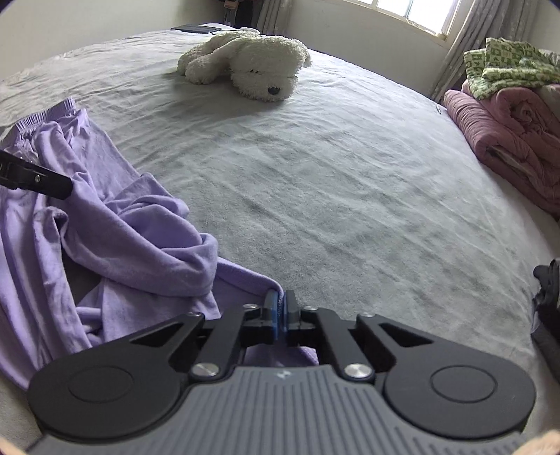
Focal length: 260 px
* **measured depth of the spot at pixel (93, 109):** 28 cm
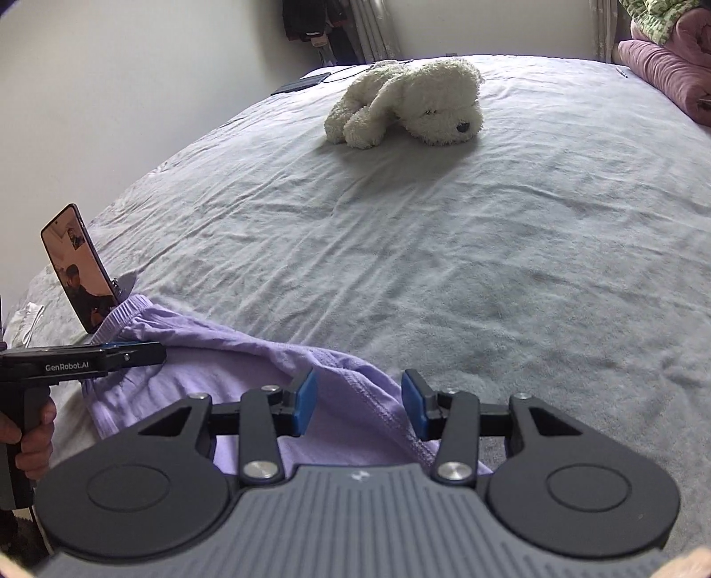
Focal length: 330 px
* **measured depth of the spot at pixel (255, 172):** 51 cm
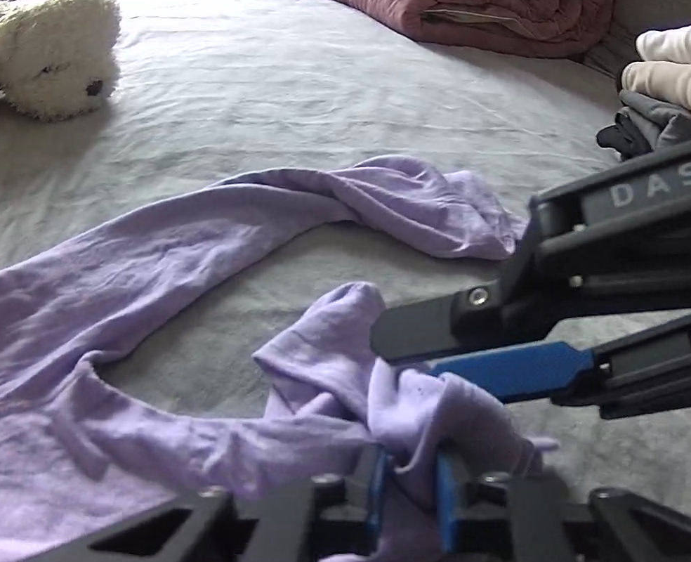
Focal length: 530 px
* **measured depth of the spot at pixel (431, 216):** 31 cm
